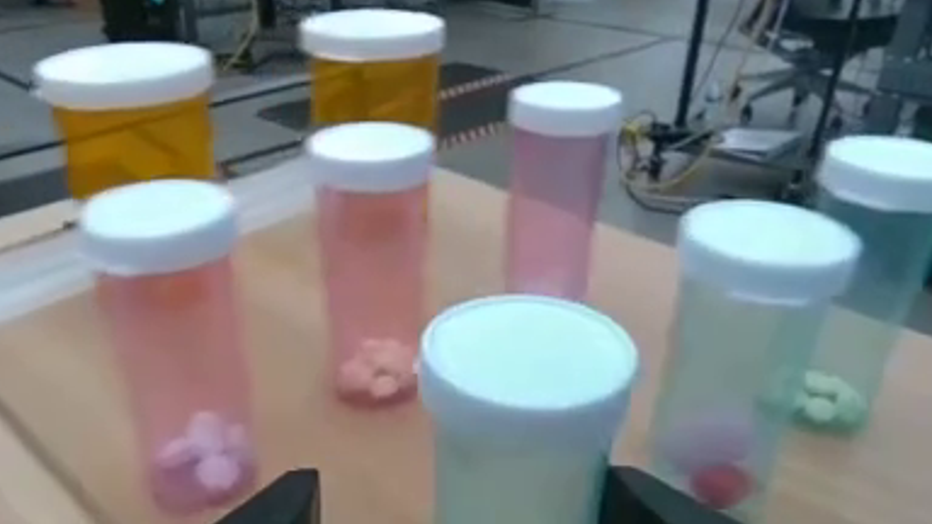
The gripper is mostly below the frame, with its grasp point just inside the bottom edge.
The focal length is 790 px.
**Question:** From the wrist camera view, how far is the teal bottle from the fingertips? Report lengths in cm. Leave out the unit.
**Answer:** 1.1

